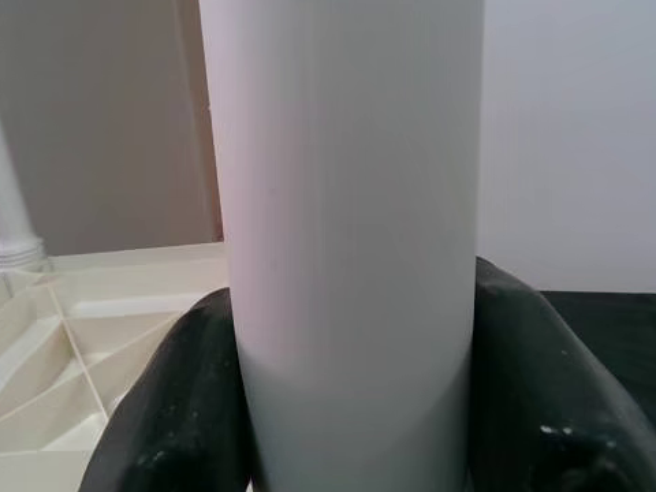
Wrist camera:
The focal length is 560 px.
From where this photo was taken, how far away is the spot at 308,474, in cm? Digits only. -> 6.9
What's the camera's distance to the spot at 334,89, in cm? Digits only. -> 5.7
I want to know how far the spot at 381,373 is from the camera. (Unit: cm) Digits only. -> 6.3
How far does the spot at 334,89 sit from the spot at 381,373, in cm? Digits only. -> 3.2
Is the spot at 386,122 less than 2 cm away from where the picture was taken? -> No.
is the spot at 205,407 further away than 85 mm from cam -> No.
